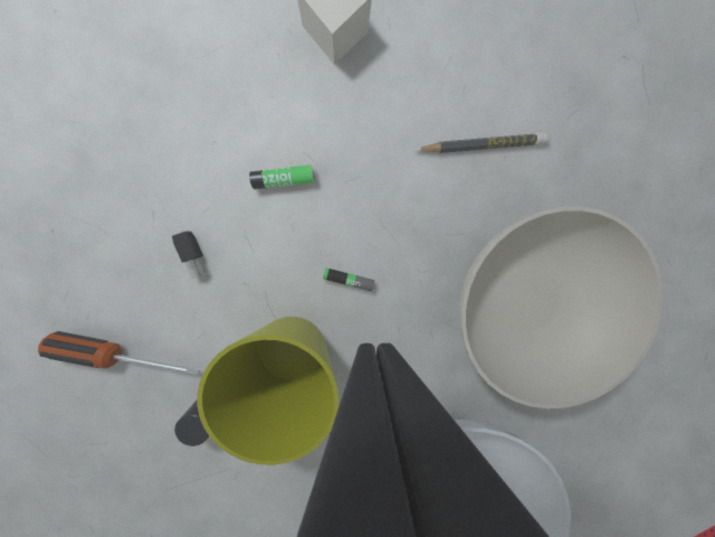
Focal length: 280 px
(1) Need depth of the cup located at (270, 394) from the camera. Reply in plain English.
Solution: Around 0.237 m.
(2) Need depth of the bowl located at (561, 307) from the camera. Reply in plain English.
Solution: Around 0.262 m.
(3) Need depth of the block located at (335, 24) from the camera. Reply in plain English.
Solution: Around 0.193 m.
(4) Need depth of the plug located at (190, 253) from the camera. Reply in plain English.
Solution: Around 0.232 m.
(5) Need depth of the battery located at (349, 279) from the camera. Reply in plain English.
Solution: Around 0.243 m.
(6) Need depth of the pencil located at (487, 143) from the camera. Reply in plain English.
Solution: Around 0.235 m.
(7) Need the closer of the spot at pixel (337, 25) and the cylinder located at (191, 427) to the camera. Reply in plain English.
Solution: Closer: the spot at pixel (337, 25)
